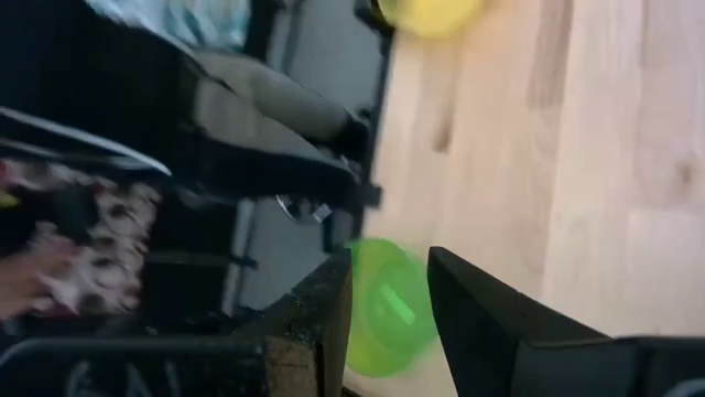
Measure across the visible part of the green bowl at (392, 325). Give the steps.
Real size ≈ 12.0 cm
Edges: (391, 374), (393, 243)
Apparent size = √((393 - 391)² + (374 - 243)²) = 131 px
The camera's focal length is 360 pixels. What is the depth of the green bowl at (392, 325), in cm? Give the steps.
Distance = focal length · real size / apparent size = 360 · 12.0 / 131 = 33.0 cm
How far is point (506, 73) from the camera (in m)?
0.313
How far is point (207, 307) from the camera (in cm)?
223.7
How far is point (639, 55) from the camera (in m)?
0.243
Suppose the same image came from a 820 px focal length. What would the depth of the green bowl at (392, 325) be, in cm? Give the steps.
Distance = focal length · real size / apparent size = 820 · 12.0 / 131 = 75.1 cm
